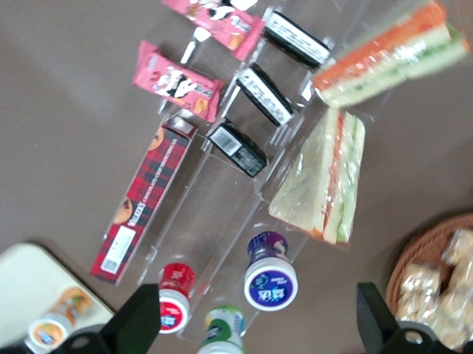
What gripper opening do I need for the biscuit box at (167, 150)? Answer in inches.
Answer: Approximately 1.6 in
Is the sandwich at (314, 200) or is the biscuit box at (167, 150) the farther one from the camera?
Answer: The biscuit box
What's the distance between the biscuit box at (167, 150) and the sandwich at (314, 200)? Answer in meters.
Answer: Approximately 0.207 m
